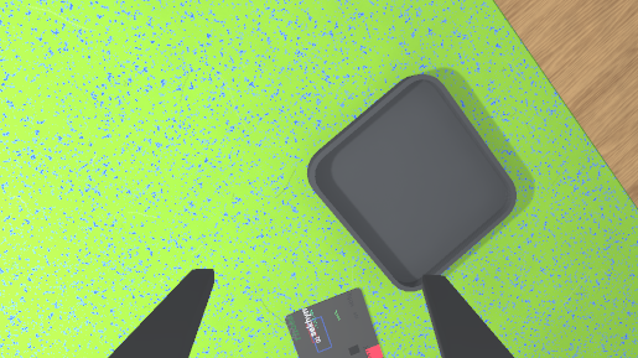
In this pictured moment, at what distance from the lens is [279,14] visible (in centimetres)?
28.7

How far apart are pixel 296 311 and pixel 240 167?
0.102 meters

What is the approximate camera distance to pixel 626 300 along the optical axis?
1.191 feet

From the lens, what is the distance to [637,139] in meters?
1.145

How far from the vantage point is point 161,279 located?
0.301 m

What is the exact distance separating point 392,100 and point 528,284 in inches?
6.59

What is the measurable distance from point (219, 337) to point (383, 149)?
0.525ft

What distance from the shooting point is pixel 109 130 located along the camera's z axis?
282 mm

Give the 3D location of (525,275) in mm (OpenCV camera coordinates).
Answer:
(147, 69, 345)

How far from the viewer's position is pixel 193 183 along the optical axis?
11.61 inches

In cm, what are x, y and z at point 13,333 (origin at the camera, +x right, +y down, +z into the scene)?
(-18.2, 9.2, 29.1)

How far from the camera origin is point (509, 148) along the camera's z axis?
1.072 feet

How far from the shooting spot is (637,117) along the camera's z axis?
113.5 cm

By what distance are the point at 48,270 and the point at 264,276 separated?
0.127 metres
